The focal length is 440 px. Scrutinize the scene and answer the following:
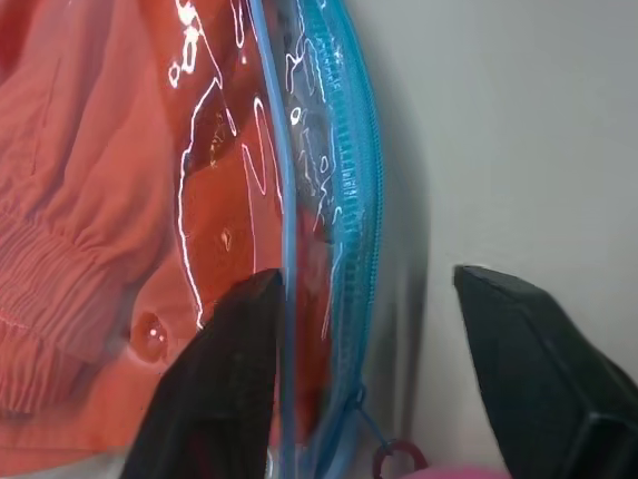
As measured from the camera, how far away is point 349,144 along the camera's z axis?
109 millimetres

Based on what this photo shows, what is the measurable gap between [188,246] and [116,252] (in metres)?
0.03

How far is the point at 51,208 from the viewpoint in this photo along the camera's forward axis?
0.506 feet

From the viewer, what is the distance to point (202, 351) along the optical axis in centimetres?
6.9

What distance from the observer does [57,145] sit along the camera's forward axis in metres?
0.16

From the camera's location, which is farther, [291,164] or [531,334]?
[291,164]

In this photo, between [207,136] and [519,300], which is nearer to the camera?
[519,300]

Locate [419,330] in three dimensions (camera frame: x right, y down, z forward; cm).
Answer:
(2.5, 2.2, 10.7)

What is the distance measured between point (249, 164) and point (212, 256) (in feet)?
0.09

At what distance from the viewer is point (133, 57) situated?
0.488 ft

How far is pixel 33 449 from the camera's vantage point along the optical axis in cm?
15.1

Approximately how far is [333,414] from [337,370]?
0.01m

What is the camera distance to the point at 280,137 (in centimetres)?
11.3

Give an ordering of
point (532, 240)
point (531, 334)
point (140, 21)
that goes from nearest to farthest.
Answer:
point (531, 334)
point (532, 240)
point (140, 21)

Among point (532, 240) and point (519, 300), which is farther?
point (532, 240)

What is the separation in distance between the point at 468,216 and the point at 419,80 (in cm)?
4.0

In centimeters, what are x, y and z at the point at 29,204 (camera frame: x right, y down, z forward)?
(-10.4, -1.3, 15.7)

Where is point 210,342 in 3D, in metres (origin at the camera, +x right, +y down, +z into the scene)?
(-0.017, 0.017, 0.070)

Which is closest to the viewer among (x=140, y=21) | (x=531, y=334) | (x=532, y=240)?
(x=531, y=334)

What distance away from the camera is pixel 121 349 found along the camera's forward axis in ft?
0.46

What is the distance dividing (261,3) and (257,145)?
0.131ft

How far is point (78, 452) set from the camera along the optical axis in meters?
0.14

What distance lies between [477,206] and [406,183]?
18 millimetres
